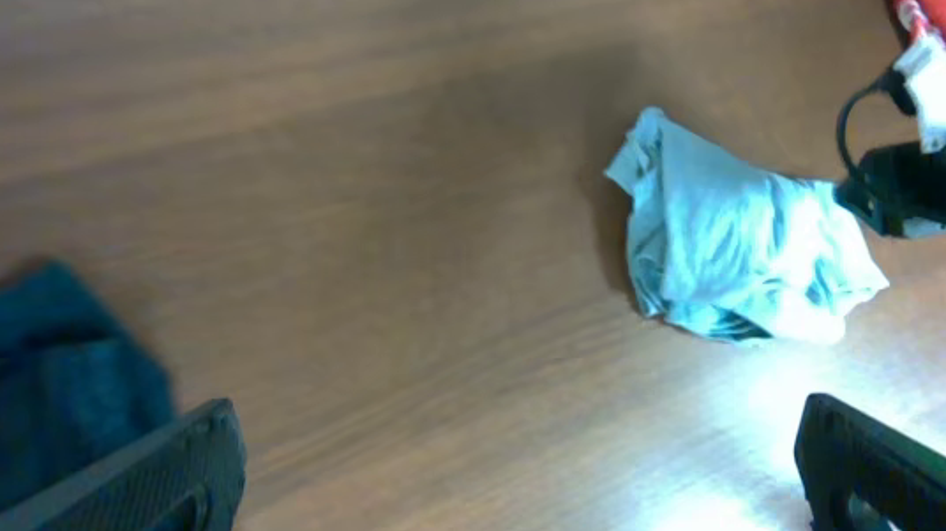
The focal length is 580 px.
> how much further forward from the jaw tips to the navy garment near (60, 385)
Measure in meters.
0.198 m
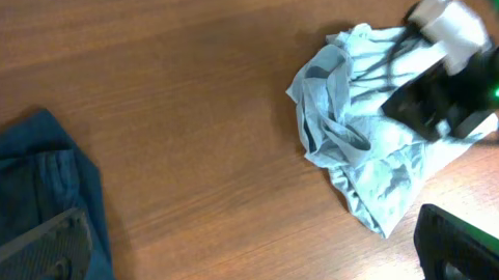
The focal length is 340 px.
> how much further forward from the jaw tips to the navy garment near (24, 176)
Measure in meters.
0.241 m
